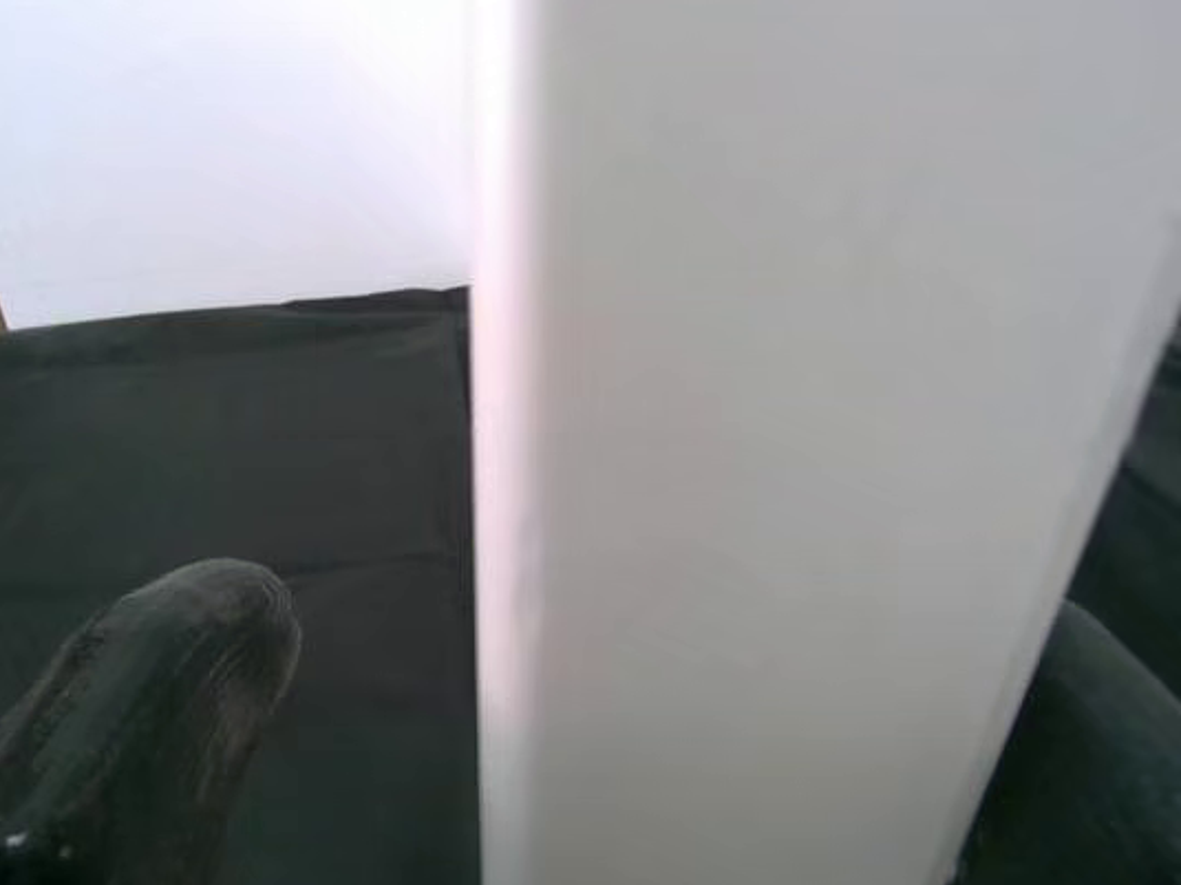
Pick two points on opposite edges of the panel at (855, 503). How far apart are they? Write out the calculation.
True span ≈ 4.1 cm
Opposite edges: (475, 503), (1100, 503)
Span in the image = 1100 − 475 = 625 px
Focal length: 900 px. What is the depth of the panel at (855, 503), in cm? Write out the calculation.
Distance = focal length × true span ÷ span in the image = 900 × 4.1 ÷ 625 = 5.9 cm
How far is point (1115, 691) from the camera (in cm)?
6.5
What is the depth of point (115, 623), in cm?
7.3
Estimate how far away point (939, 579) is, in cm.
6.0
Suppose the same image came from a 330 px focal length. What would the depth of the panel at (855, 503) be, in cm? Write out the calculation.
Distance = focal length × true span ÷ span in the image = 330 × 4.1 ÷ 625 = 2.2 cm
